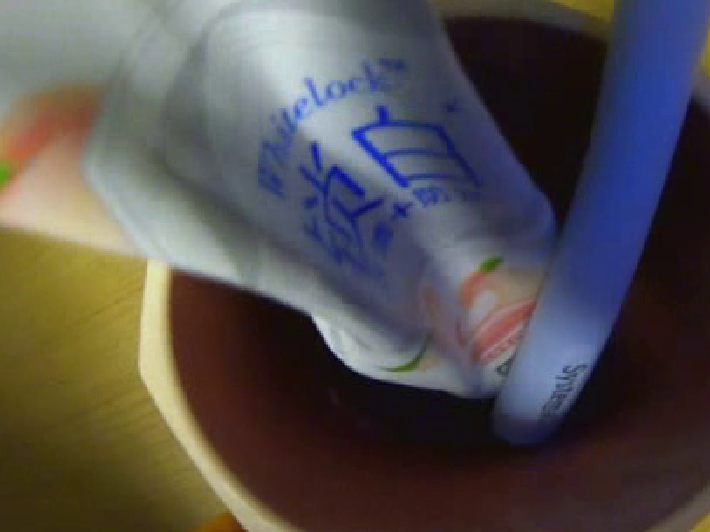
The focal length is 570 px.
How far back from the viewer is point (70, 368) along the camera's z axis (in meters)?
0.186

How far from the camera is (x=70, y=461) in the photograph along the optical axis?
0.185 meters

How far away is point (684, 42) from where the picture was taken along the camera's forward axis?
5.2 centimetres

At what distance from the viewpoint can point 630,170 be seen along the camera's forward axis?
2.39 inches

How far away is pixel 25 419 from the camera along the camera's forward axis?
0.624 ft

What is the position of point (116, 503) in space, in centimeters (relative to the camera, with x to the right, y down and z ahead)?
(-9.1, 10.2, 18.0)

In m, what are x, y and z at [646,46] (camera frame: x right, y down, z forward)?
(0.033, -0.028, 0.053)

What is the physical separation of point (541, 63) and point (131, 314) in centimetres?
15.9

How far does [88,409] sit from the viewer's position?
0.184 meters

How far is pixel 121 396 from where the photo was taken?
18.1 cm

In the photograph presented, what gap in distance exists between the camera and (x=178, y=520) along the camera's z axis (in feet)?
0.571

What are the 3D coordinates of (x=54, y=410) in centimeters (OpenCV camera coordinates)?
(-11.6, 6.6, 18.7)

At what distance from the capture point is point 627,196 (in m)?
0.063
